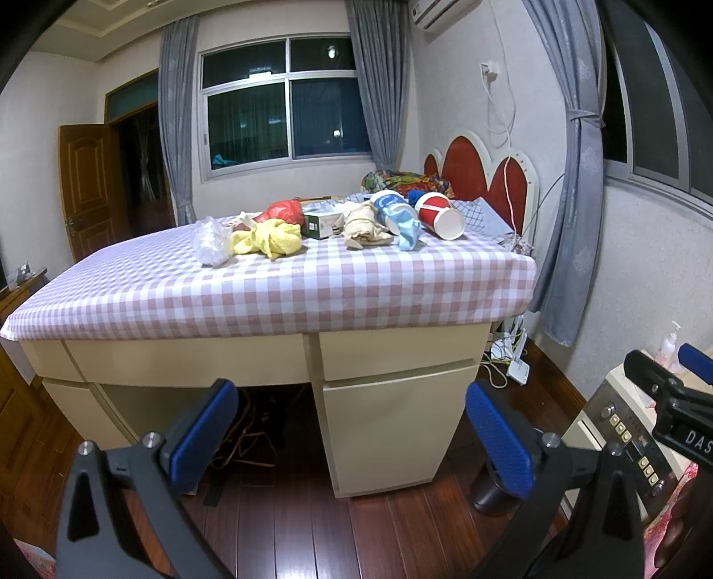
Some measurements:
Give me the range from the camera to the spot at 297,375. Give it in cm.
Depth: 39.1 centimetres.

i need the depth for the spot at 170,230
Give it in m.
About 0.698 metres.

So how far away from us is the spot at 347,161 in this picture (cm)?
Approximately 233.2 centimetres.

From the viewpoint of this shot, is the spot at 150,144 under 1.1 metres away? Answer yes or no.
No

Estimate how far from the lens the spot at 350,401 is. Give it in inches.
Maybe 16.8 inches.

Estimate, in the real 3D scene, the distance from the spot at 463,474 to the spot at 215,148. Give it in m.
It's about 2.973 metres.

